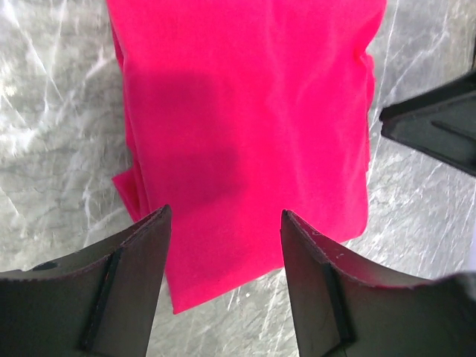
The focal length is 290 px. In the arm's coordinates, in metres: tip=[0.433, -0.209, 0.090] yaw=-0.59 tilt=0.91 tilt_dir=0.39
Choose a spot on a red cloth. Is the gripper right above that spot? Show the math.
Red cloth: at (248, 93)
Going straight down, the gripper lands at: (186, 197)
Offset right in the picture ≈ 0.041 m
Offset up in the picture ≈ 0.067 m
Picture right, in the arm's axes = (cos(yaw), sin(yaw)) = (cos(-0.59), sin(-0.59)) = (0.831, -0.556)
Picture up, in the arm's axes = (-sin(yaw), cos(yaw)) = (0.556, 0.831)
Move = offset right × picture right + offset up × picture up = 0.041 × (0.831, -0.556) + 0.067 × (0.556, 0.831) = (0.071, 0.033) m
Target = tip + move = (0.433, -0.209) + (0.071, 0.033) = (0.504, -0.176) m
Length of the move = √(0.071² + 0.033²) = 0.078 m
Lined up (within 0.02 m)? 0.078 ≥ 0.02, so no
